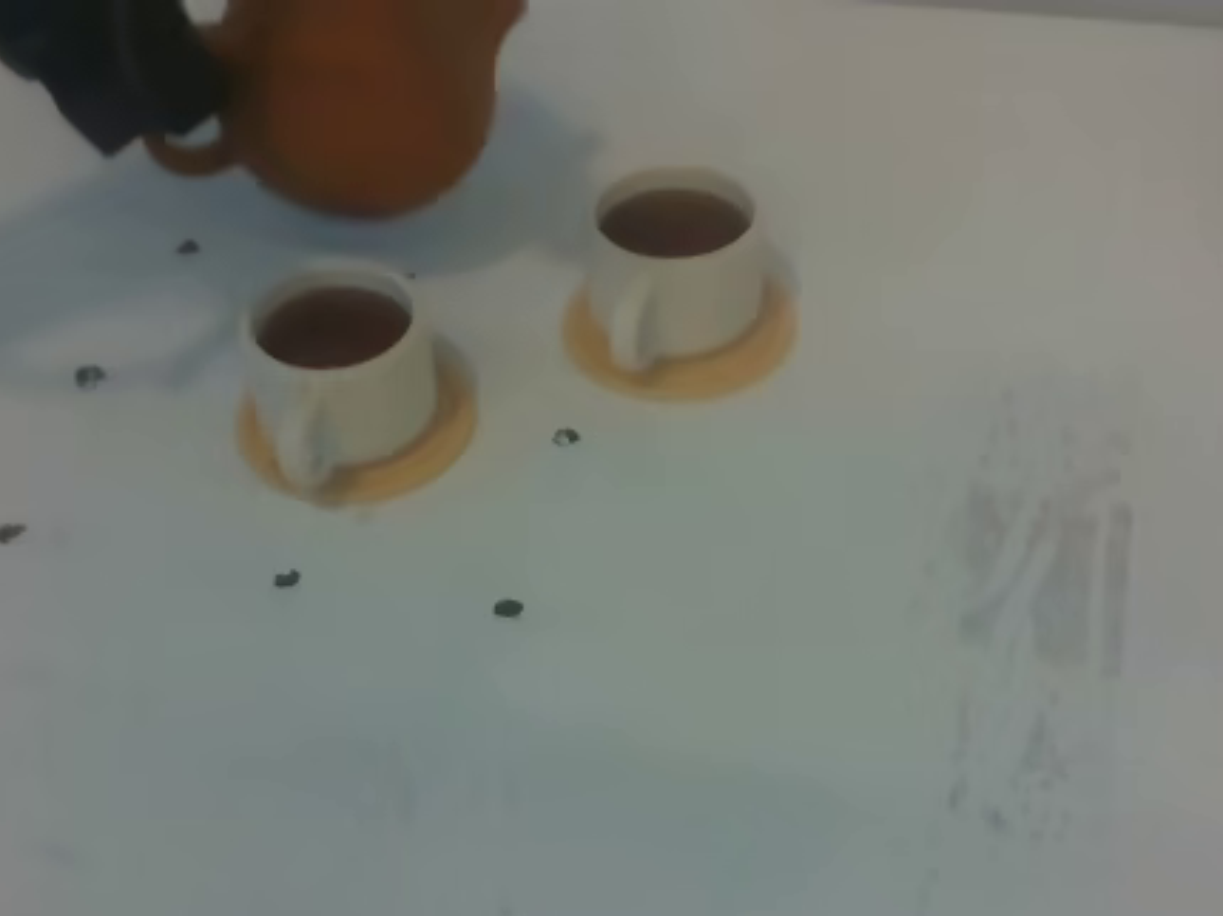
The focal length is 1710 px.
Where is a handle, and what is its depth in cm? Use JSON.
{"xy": [632, 357], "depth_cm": 52.9}
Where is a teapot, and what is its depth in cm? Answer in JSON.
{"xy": [354, 106], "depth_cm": 51.4}
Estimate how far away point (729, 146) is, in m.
0.631
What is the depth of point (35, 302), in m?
0.597
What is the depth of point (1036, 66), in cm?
65.0
